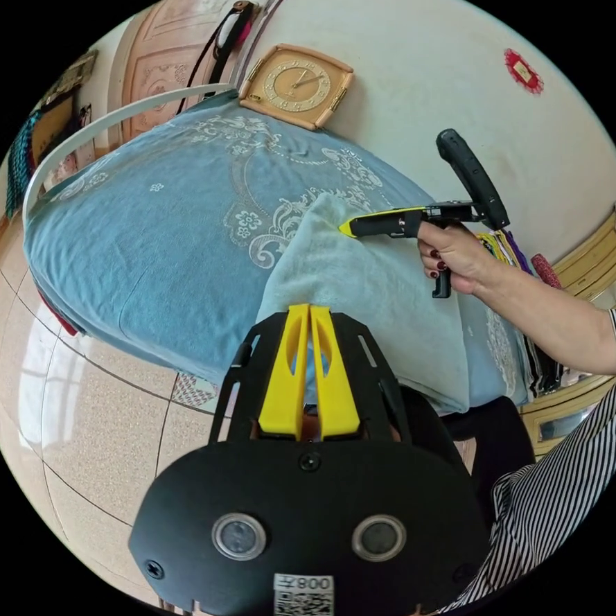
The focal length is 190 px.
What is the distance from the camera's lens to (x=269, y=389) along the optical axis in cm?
7.2

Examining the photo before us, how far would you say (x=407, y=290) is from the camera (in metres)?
0.327

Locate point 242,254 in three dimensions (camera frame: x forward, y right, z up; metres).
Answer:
(0.270, -0.096, 0.078)

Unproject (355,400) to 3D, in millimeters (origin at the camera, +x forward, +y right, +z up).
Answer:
(68, 18, -35)

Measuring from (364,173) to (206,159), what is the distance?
1.896 ft

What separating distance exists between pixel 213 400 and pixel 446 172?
169.3cm

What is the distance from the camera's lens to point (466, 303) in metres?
0.539

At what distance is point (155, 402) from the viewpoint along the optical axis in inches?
23.44

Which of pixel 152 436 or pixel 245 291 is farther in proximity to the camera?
pixel 152 436

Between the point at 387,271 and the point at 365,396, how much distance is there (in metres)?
0.292

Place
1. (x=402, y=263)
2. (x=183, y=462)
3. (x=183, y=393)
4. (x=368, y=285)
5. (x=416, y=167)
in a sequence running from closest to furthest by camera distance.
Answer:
(x=183, y=462), (x=368, y=285), (x=402, y=263), (x=183, y=393), (x=416, y=167)

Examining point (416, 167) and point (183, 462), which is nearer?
point (183, 462)

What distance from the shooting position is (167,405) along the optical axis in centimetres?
61.3

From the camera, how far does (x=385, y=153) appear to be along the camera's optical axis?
834 millimetres

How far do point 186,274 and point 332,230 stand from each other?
22.8cm

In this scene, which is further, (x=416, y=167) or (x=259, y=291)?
(x=416, y=167)

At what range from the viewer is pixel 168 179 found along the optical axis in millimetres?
273

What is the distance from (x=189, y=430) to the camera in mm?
610

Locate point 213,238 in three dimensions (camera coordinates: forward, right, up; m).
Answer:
(0.262, -0.141, 0.105)

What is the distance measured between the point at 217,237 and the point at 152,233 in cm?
10.5

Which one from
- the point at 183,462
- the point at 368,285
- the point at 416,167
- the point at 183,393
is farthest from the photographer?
the point at 416,167

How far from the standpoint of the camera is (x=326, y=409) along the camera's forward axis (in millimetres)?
66

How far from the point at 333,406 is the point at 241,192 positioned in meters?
0.397
